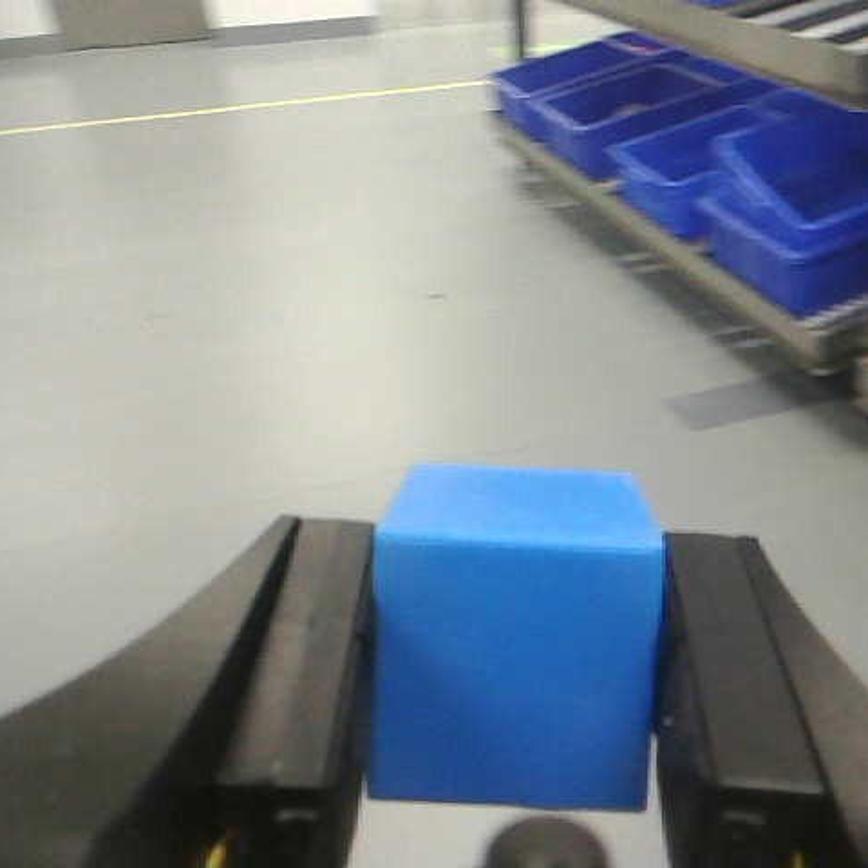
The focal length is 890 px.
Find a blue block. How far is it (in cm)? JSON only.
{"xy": [510, 633], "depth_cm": 11.1}
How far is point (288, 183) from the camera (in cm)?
309.5
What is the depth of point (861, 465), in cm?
171.8
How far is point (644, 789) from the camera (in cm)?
12.1
